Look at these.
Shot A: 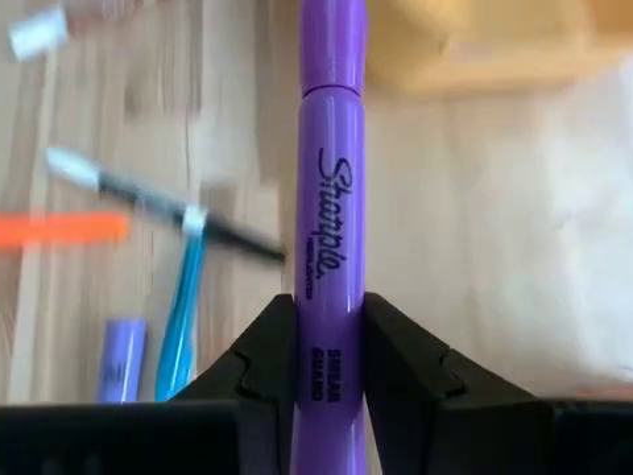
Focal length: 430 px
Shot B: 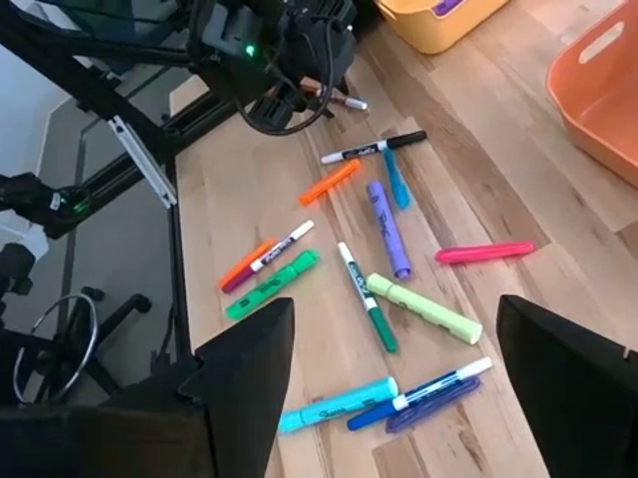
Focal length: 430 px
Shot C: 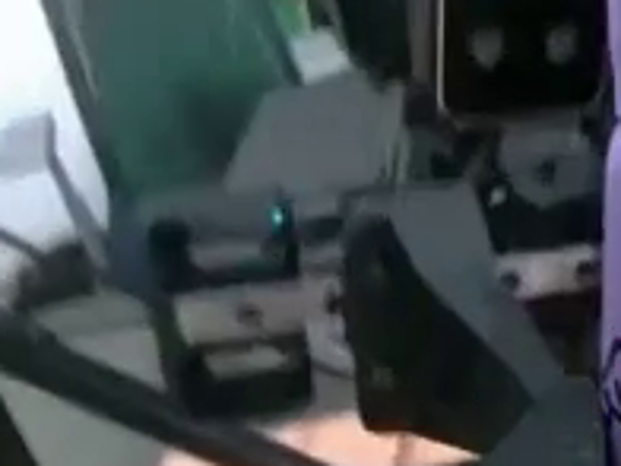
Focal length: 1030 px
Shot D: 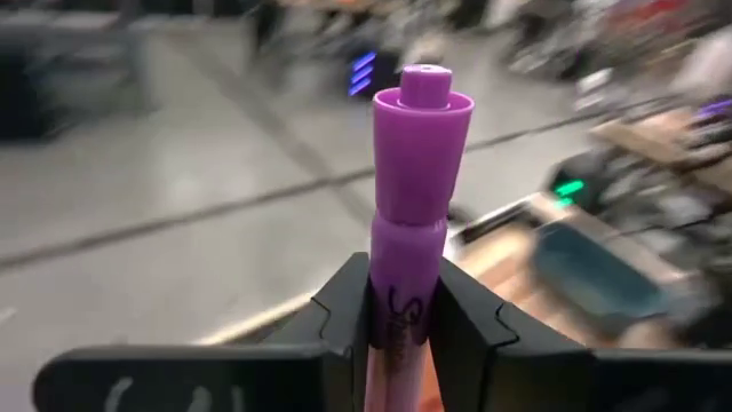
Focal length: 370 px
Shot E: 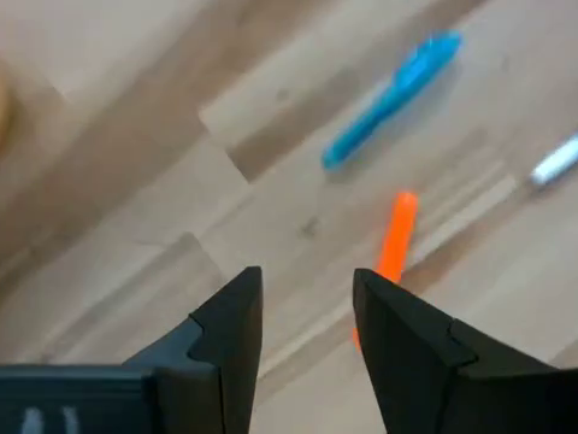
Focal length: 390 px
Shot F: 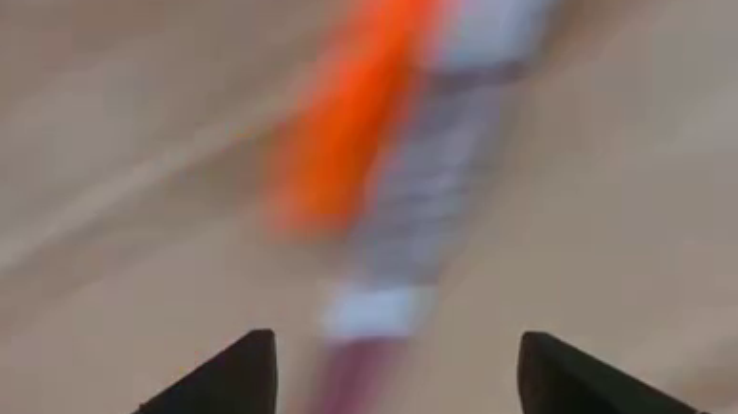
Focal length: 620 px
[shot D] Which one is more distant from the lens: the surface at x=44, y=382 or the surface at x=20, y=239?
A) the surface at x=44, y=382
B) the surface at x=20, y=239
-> B) the surface at x=20, y=239
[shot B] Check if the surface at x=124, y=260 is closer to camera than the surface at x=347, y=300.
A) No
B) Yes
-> A) No
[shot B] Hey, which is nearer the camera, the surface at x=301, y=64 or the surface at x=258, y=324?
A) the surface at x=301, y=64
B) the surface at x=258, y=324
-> B) the surface at x=258, y=324
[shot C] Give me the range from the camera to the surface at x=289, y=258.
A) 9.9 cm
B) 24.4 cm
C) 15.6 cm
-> B) 24.4 cm
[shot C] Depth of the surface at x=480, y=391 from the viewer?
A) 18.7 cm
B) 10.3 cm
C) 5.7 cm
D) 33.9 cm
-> A) 18.7 cm
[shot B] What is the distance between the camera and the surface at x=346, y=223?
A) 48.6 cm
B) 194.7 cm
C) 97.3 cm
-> A) 48.6 cm
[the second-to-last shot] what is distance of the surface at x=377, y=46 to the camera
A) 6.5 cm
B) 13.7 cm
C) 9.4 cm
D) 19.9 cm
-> D) 19.9 cm
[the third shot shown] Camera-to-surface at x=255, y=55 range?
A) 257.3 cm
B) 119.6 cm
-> A) 257.3 cm
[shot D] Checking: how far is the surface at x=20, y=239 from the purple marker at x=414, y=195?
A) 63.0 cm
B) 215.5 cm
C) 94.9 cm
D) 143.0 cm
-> B) 215.5 cm
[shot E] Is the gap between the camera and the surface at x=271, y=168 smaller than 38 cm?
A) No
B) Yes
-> B) Yes
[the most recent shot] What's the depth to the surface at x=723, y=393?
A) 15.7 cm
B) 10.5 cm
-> A) 15.7 cm
